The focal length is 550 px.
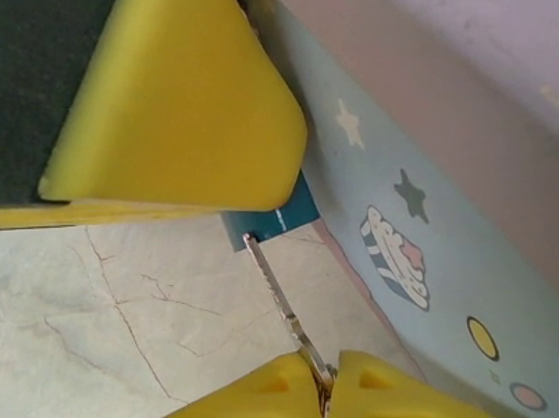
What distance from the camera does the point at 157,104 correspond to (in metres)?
0.06

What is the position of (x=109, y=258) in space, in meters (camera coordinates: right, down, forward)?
(-0.049, 0.014, 0.163)

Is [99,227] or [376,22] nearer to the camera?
[376,22]

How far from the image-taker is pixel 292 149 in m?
0.09

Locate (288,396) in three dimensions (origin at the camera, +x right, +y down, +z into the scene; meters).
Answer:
(0.001, 0.026, 0.078)

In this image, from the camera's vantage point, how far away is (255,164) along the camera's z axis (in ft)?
0.25

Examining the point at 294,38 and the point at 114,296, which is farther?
the point at 114,296

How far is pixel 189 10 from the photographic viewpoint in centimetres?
6.0

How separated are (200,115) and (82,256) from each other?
11.4 centimetres

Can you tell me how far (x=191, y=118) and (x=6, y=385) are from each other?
12.6 cm

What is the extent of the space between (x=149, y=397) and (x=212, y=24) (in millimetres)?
111

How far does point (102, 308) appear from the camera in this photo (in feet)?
0.52

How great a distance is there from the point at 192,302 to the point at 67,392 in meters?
0.04

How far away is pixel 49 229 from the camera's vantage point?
17.2 cm

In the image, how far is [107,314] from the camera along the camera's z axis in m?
0.16

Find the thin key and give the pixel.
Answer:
[281,290]

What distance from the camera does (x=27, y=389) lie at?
15.4 cm
